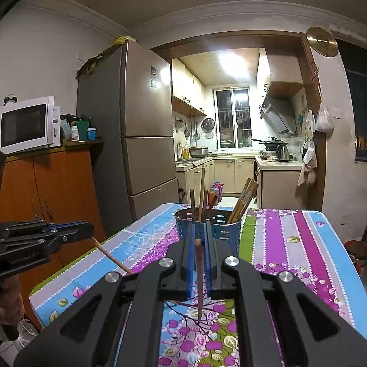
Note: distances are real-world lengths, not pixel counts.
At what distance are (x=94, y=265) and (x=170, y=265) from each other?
47.2 centimetres

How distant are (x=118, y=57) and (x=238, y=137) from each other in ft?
10.049

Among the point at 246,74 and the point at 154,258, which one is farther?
the point at 246,74

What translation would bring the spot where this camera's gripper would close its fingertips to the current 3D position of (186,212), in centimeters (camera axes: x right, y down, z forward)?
(-0.5, 3.3, 29.9)

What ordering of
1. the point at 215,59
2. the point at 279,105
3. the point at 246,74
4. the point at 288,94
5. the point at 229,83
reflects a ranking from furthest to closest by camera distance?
the point at 229,83, the point at 246,74, the point at 215,59, the point at 279,105, the point at 288,94

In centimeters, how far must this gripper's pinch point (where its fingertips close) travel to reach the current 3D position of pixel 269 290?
7.3

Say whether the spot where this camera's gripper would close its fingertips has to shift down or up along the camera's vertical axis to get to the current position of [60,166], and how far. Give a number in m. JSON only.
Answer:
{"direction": "up", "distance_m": 0.134}

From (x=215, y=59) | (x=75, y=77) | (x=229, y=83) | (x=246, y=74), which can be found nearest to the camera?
(x=75, y=77)

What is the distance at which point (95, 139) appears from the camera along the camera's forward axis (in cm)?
97.3

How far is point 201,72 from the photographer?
2605 millimetres

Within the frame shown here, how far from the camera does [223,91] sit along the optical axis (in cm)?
331.5

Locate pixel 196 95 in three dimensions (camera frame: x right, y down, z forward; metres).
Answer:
(0.198, -1.566, 2.822)

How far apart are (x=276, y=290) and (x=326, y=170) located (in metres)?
1.573

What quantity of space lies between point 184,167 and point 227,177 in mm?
1507

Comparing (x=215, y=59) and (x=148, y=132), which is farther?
(x=215, y=59)

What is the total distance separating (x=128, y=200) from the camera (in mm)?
1046

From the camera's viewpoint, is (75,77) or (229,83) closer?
(75,77)

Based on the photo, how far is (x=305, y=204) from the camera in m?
1.487

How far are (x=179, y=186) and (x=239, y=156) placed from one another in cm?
160.0

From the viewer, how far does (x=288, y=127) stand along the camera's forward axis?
1.898 meters

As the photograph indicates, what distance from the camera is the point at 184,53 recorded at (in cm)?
150.7

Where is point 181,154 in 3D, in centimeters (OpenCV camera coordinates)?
(-3.6, -52.0, 306.3)

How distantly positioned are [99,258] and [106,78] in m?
1.097

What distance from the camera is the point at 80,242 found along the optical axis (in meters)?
0.893

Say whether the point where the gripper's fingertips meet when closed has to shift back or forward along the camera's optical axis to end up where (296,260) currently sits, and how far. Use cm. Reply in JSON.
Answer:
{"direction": "forward", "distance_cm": 21.8}

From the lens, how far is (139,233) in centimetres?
60.5

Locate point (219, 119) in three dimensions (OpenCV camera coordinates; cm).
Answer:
(75.5, -138.4, 350.3)
